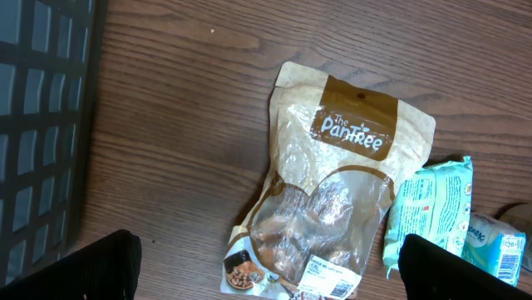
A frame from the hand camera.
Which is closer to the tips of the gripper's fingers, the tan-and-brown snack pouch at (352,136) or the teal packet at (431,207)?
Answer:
The tan-and-brown snack pouch.
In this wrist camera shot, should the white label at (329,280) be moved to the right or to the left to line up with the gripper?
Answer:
Left.
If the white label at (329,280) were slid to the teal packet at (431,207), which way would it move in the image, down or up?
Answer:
Up.
